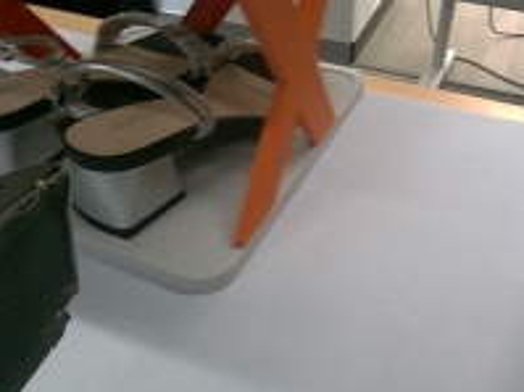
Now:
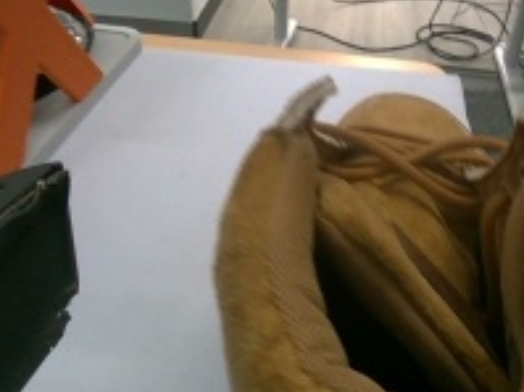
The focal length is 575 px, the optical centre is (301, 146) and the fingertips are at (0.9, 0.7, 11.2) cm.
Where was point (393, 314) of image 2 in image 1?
out of view
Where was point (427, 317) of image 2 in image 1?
out of view
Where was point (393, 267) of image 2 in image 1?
out of view
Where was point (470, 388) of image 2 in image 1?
out of view
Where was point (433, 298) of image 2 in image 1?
out of view
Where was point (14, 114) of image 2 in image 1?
[276, 159]
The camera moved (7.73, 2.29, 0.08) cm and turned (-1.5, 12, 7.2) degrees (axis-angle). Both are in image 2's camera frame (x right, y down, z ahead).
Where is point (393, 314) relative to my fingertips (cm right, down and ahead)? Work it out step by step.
Same point in image 1: out of view, so can't triangulate
Depth by eye ~ 13.7 cm
Right of the camera = (x - centre x) * depth / focal length = (393 - 301) * 13.7 / 575 = 2.2 cm
Down from the camera = (y - centre y) * depth / focal length = (314 - 146) * 13.7 / 575 = 4.0 cm
Offset = (right, down, depth) - fingertips = (2.2, 4.0, 13.7) - (0.9, 0.7, 11.2) = (1.3, 3.3, 2.5) cm
Between the fingers? no
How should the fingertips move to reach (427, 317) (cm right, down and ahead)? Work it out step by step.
Same point in image 1: out of view, so can't triangulate
Depth by eye ~ 14.0 cm
Right of the camera = (x - centre x) * depth / focal length = (427 - 301) * 14.0 / 575 = 3.1 cm
Down from the camera = (y - centre y) * depth / focal length = (317 - 146) * 14.0 / 575 = 4.2 cm
Offset = (right, down, depth) - fingertips = (3.1, 4.2, 14.0) - (0.9, 0.7, 11.2) = (2.2, 3.5, 2.8) cm
Between the fingers? no
